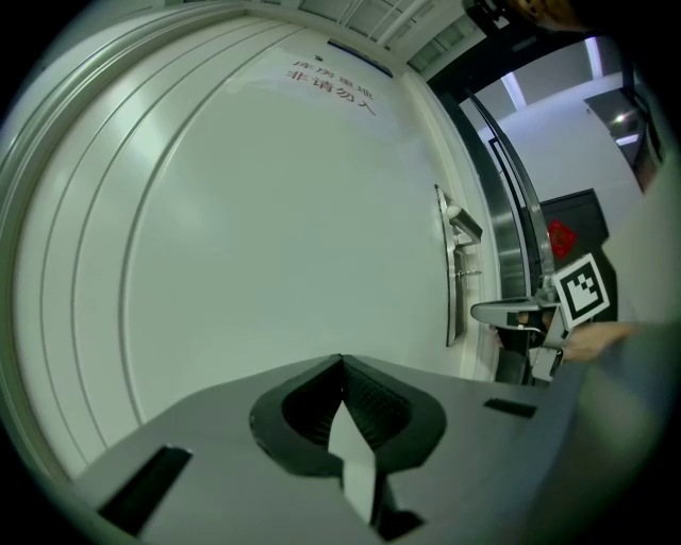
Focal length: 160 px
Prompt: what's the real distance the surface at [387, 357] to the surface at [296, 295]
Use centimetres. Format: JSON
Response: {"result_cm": 13.9}

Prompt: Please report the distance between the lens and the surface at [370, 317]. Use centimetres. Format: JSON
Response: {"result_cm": 18.1}

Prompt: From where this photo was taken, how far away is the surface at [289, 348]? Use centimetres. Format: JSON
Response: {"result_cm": 13.6}

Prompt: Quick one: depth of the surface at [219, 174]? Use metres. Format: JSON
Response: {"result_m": 0.120}

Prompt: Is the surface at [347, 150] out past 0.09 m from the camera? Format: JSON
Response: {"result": true}

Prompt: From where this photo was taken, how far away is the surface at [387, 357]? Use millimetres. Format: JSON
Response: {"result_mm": 187}

